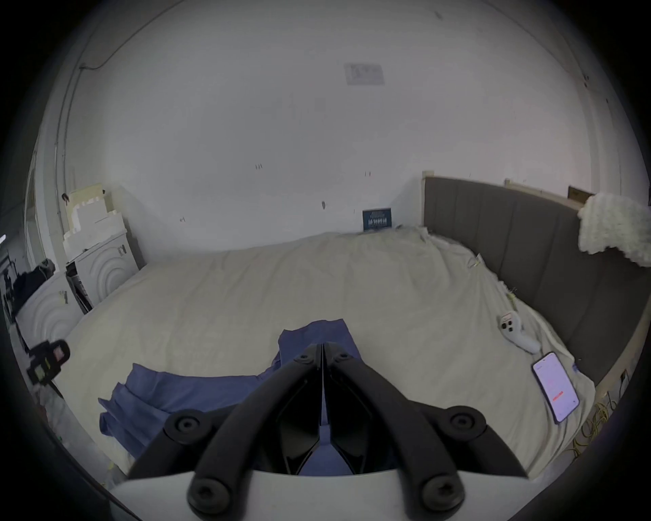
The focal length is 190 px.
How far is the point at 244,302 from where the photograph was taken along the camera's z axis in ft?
1.89

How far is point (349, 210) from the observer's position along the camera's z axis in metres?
1.10

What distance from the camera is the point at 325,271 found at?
0.70 meters

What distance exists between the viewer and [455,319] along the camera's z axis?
15.09 inches

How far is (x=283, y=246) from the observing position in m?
1.02

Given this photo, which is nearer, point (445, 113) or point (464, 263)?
point (464, 263)

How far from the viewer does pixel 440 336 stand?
35.7cm

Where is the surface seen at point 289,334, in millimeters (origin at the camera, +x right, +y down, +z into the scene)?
(-84, 168, 416)

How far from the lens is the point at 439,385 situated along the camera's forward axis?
0.26 meters

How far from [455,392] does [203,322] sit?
660 mm

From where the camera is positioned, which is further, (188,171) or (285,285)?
(188,171)

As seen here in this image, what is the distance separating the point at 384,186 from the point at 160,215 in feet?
5.12

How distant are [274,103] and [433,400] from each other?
134.8 centimetres

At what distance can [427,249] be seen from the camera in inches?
27.89

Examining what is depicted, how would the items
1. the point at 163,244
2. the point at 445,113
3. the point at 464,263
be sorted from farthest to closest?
1. the point at 163,244
2. the point at 445,113
3. the point at 464,263

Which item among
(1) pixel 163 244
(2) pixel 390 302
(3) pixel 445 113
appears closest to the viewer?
(2) pixel 390 302

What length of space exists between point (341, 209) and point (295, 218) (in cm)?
27.8

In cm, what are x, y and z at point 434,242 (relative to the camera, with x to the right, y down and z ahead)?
(46.8, -7.9, 74.9)

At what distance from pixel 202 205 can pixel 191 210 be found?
0.353 ft

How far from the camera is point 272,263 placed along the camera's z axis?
0.83 meters

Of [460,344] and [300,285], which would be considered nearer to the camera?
[460,344]

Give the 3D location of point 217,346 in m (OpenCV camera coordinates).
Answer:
(-0.276, 0.219, 0.411)

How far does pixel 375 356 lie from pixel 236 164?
115.1 centimetres
